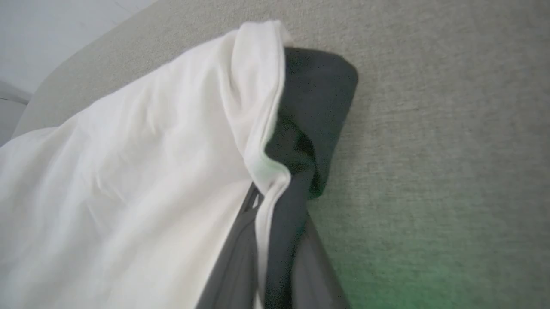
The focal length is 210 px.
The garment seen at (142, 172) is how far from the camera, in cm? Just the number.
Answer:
12.4
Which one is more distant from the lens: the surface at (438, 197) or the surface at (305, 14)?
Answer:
surface at (305, 14)
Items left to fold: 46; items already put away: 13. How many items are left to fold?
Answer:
There are 46 items left to fold.
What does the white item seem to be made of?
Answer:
Soft fabric
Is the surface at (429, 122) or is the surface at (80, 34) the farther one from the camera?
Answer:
surface at (80, 34)
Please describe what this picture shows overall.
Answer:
A piece of white cloth lies draped over a grey, textured surface, with a hemmed edge along its right side. Dark shapes sit against that edge and reach down to the bottom of the view. A pale area shows in the upper left corner.
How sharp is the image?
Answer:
Soft and somewhat blurry
